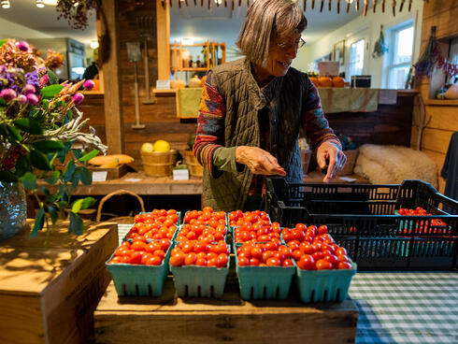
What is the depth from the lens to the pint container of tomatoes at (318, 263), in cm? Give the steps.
Opposite edges: (320, 225), (319, 302)
Physical size across the line of sight ≈ 17.6 cm
Size in the image = sqrt((320 - 319)^2 + (302 - 225)^2) = 77 px
Focal length ≈ 360 px
Depth = focal length * physical size / size in the image = 360 * 17.6 / 77 = 82.3 cm
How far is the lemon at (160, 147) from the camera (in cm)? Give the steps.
Opposite edges: (152, 146), (170, 146)
Physical size across the line of sight ≈ 17.9 cm
Size in the image = 170 - 152 = 18 px
Depth = focal length * physical size / size in the image = 360 * 17.9 / 18 = 358.0 cm
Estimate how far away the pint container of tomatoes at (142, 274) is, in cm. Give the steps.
Opposite edges: (106, 267), (168, 267)
Physical size across the line of sight ≈ 14.3 cm
Size in the image = 168 - 106 = 62 px
Depth = focal length * physical size / size in the image = 360 * 14.3 / 62 = 83.0 cm
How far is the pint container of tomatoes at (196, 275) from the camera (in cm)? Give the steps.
Opposite edges: (170, 270), (229, 270)
Physical size across the line of sight ≈ 13.6 cm
Size in the image = 229 - 170 = 59 px
Depth = focal length * physical size / size in the image = 360 * 13.6 / 59 = 83.0 cm
